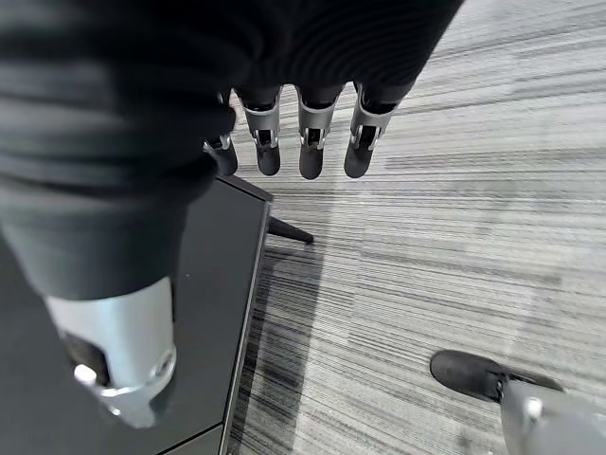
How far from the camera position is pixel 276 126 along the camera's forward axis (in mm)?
157

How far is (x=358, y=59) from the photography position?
0.075 metres

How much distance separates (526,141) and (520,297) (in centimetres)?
27.5

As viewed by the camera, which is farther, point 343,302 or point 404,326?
point 343,302

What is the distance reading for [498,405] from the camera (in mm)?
479

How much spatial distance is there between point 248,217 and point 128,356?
16.28 inches

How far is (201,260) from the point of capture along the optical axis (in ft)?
1.330

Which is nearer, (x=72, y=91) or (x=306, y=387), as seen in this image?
(x=72, y=91)

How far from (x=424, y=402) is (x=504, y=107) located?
562 mm

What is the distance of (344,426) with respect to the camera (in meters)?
0.598

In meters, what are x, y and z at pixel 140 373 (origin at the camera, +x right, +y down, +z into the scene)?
(-0.036, 0.032, 0.073)

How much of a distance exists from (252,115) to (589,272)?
582mm

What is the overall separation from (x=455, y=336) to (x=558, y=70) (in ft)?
1.665

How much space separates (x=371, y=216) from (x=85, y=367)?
634 mm

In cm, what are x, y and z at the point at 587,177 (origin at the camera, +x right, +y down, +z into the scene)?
(48.2, -10.3, 47.7)

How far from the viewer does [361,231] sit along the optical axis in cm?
66.1

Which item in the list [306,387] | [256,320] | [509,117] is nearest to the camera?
[509,117]

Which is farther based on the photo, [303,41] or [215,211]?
[215,211]

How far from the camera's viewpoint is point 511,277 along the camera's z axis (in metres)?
0.505

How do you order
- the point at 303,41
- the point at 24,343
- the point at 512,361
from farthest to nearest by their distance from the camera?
the point at 512,361 → the point at 24,343 → the point at 303,41

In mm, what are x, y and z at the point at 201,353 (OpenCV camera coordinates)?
(-122, 156, 418)

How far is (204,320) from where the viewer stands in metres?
0.417

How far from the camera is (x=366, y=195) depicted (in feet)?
2.201
